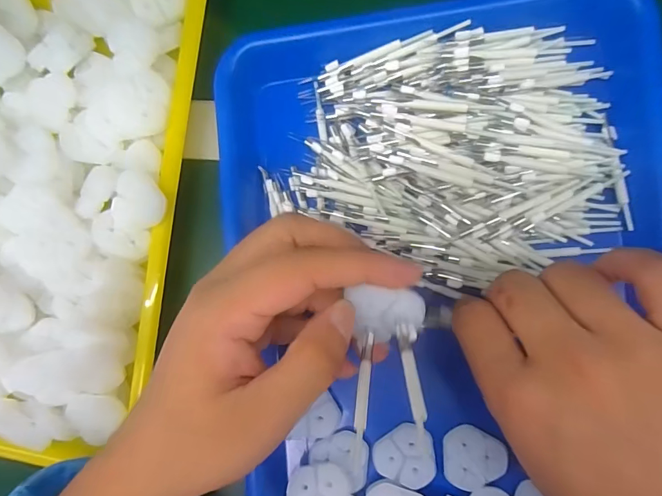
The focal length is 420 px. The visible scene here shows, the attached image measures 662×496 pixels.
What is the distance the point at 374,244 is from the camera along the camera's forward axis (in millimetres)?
255

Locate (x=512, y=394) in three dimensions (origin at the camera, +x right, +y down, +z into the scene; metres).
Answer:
(0.073, 0.059, 0.165)

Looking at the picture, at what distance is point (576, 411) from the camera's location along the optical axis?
6.08 inches

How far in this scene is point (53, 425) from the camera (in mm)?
247

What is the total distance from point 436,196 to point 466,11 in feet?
0.360

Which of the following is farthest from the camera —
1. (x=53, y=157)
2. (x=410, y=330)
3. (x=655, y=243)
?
(x=53, y=157)

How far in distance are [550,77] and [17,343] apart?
1.148 ft

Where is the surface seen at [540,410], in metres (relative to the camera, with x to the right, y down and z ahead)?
(0.082, 0.064, 0.159)

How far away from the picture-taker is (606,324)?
16.7cm

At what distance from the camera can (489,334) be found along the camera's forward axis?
18.6 centimetres

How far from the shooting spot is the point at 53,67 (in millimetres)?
273

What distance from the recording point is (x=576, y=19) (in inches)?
10.03

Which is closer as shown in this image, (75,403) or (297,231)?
(297,231)

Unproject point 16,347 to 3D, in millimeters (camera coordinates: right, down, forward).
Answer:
(-192, 62, 248)

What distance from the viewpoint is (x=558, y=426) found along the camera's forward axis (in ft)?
0.513

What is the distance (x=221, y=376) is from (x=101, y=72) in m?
0.223

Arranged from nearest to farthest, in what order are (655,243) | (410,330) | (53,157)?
(410,330), (655,243), (53,157)

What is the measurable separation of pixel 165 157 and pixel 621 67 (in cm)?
27.3

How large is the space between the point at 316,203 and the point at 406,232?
0.061 meters

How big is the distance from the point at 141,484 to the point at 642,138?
30.3cm

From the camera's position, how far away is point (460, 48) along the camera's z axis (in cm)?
24.5

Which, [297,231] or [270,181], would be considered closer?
[297,231]

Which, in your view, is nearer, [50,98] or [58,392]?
[58,392]
